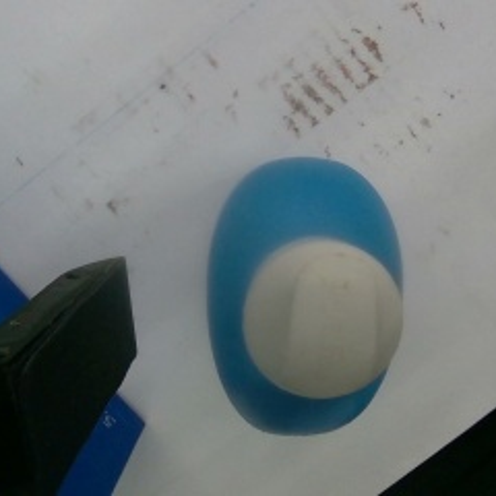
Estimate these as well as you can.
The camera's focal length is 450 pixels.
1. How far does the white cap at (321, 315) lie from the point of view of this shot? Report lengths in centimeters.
8.3
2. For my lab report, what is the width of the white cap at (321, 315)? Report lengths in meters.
0.031
